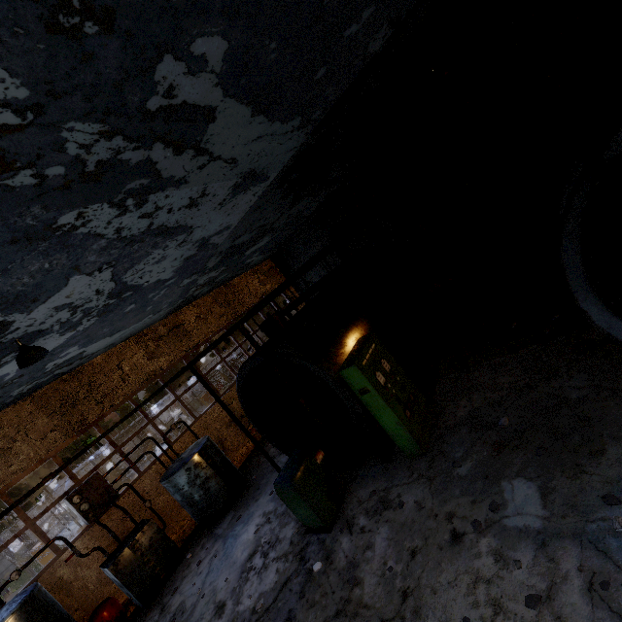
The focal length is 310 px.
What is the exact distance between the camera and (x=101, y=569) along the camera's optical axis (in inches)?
351

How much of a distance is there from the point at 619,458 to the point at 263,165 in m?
7.77

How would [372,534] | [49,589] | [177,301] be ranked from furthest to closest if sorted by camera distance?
[177,301], [49,589], [372,534]

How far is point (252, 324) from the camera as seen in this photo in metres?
31.2

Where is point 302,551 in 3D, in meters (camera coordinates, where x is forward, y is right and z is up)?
(6.47, -0.17, -5.01)

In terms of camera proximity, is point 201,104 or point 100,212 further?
point 100,212

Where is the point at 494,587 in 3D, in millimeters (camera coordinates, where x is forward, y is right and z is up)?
(3807, 2242, -3384)

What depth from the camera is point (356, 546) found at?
5.68 metres

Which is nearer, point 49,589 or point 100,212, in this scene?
point 100,212

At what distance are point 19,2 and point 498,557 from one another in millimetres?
7053

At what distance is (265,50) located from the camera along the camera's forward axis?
389 cm

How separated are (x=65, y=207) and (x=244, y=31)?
2953mm

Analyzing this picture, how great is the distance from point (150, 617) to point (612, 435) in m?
11.2

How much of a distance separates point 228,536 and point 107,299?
733 cm

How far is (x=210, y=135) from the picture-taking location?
4617mm

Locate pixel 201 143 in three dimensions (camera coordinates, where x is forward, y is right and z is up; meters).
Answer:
(4.63, -1.63, 2.50)

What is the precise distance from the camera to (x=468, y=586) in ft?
13.1

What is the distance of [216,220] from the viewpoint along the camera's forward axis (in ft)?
25.5

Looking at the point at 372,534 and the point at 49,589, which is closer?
the point at 372,534

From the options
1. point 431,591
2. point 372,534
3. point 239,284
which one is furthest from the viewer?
point 239,284

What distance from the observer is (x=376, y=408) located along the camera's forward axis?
6.44 meters

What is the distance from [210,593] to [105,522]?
176 inches

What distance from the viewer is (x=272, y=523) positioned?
802 centimetres
